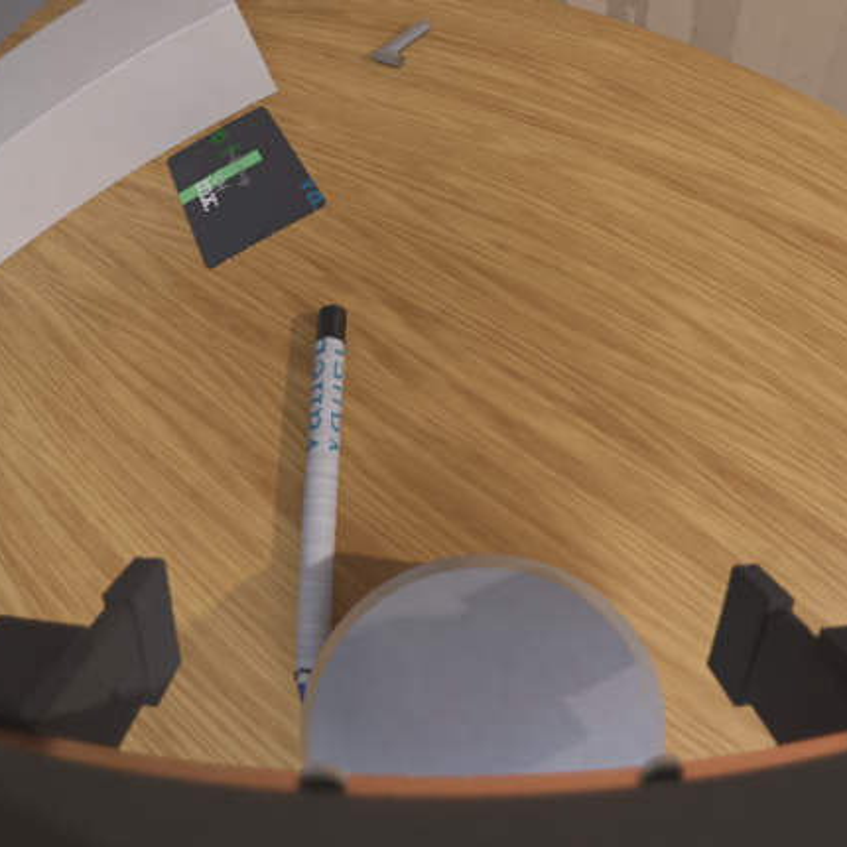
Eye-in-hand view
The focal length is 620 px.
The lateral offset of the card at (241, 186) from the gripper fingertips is 79 mm to the left.
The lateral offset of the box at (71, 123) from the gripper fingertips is 159 mm to the left.
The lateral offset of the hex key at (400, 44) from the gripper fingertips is 11 mm to the left.
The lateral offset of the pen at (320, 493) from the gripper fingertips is 34 mm to the left.
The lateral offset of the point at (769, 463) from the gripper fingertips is 100 mm to the right.
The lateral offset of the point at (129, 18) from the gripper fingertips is 144 mm to the left.
